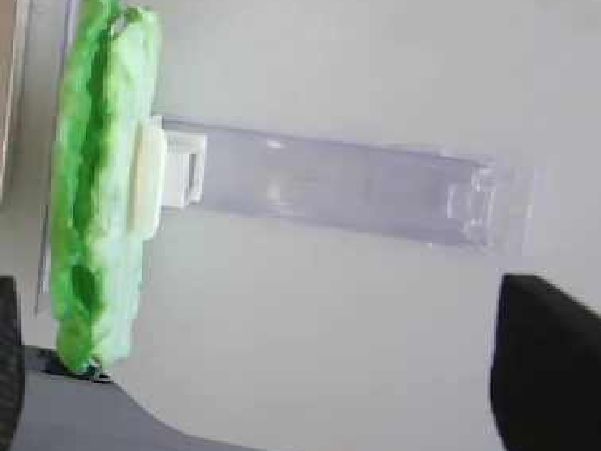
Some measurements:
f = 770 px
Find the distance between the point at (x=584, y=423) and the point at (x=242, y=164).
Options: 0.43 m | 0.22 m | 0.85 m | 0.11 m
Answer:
0.22 m
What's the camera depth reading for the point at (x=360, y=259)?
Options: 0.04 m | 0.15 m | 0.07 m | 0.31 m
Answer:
0.31 m
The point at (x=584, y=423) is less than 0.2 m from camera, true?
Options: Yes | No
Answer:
Yes
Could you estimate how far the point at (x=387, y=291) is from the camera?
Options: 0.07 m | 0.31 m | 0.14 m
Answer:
0.31 m
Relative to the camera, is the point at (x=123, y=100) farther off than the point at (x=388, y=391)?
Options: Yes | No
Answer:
No
